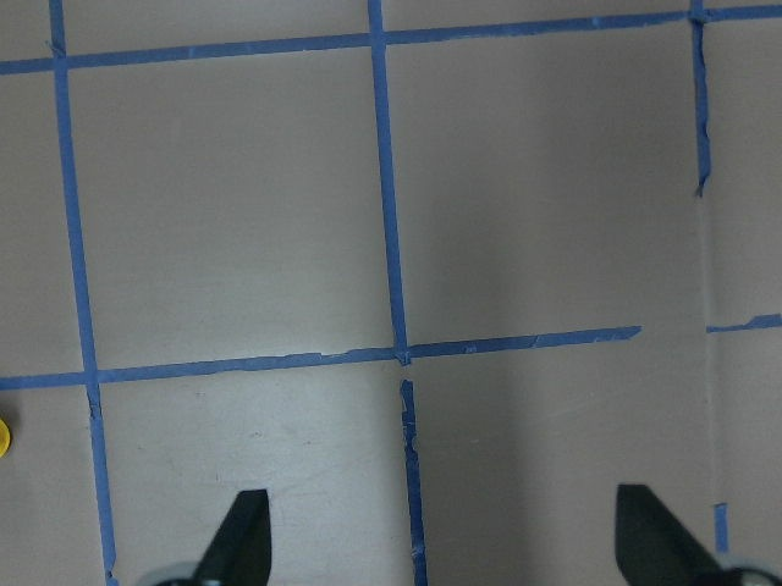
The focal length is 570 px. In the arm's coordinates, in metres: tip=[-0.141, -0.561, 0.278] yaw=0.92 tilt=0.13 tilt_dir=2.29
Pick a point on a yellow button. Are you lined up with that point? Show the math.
Yellow button: pixel (4, 427)
Spot straight below the gripper: (405, 374)
Error right in the image ≈ -0.306 m
Error up in the image ≈ -0.033 m
Image right, in the arm's axes = (cos(yaw), sin(yaw)) = (cos(0.92), sin(0.92)) = (0.606, 0.796)
Image up, in the arm's axes = (-sin(yaw), cos(yaw)) = (-0.796, 0.606)
Move = error right * image right + error up * image up = -0.306 * (0.606, 0.796) + (-0.033) * (-0.796, 0.606) = (-0.159, -0.264) m
Target = tip + move = (-0.141, -0.561) + (-0.159, -0.264) = (-0.300, -0.825) m
Length of the move = sqrt((-0.159)^2 + (-0.264)^2) = 0.308 m
Lined up (within 0.02 m)? 0.308 >= 0.02, so no
